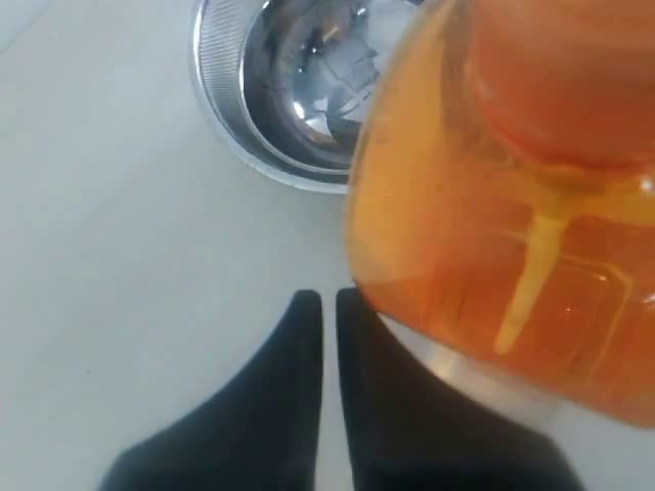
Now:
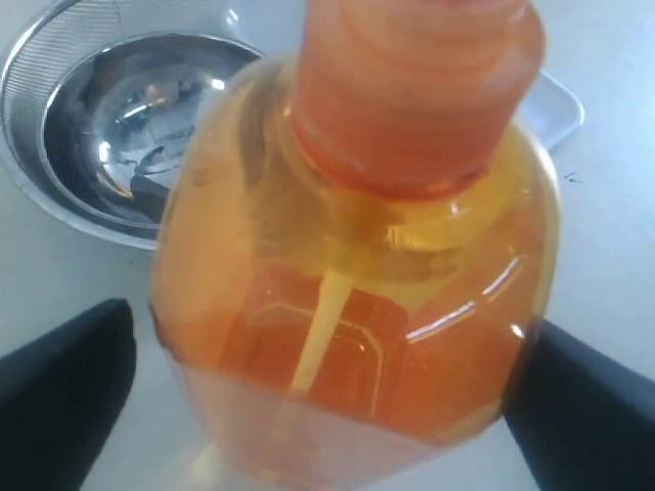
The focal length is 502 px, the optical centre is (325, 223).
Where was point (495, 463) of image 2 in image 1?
out of view
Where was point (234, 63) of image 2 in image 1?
out of view
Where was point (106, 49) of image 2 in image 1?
[271, 0]
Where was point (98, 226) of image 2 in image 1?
[320, 179]
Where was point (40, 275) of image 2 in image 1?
[275, 231]
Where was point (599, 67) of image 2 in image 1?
out of view
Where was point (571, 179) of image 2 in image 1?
out of view
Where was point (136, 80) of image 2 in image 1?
[304, 21]
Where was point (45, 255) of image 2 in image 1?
[273, 212]
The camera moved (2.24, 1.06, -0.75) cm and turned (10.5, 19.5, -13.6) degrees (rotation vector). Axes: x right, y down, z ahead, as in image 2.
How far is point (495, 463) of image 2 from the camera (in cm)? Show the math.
Match in image 1: out of view, so can't triangulate
Estimated depth ≈ 25.3 cm
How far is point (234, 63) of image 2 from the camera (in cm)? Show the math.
Match in image 1: out of view, so can't triangulate
Estimated depth ≈ 32.6 cm
